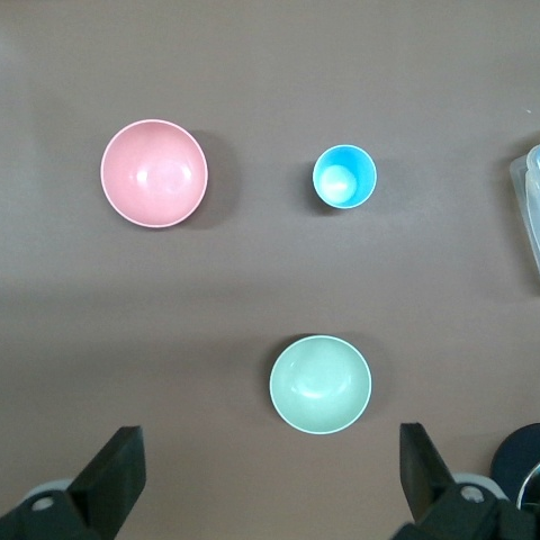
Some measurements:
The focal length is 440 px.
the blue bowl at [345, 171] width (real) ... 8.1 cm
the blue bowl at [345, 171] observed depth ... 58.7 cm
